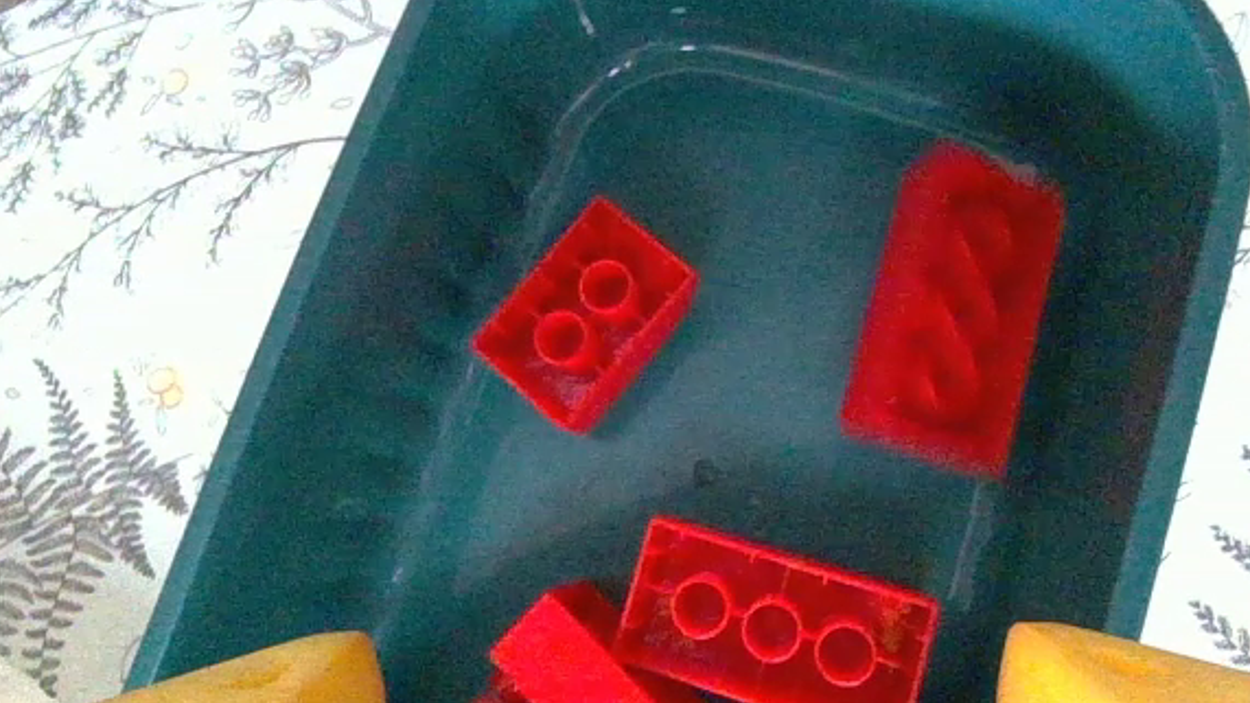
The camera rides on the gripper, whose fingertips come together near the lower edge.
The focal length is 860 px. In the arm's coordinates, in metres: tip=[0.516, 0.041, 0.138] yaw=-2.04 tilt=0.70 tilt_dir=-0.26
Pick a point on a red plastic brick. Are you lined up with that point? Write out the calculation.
Red plastic brick: at (797, 638)
Where the gripper would land if it went straight down: (761, 616)
Offset right in the picture ≈ 0.008 m
Offset up in the picture ≈ -0.004 m
Picture right, in the arm's axes = (cos(yaw), sin(yaw)) = (cos(-2.04), sin(-2.04)) = (-0.452, -0.892)
Picture up, in the arm's axes = (-sin(yaw), cos(yaw)) = (0.892, -0.452)
Move = offset right × picture right + offset up × picture up = 0.008 × (-0.452, -0.892) + (-0.004) × (0.892, -0.452) = (-0.007, -0.005) m
Target = tip + move = (0.516, 0.041) + (-0.007, -0.005) = (0.509, 0.036) m
Distance to move = √((-0.007)² + (-0.005)²) = 0.009 m
Lined up (within 0.02 m)? 0.009 < 0.02, so yes
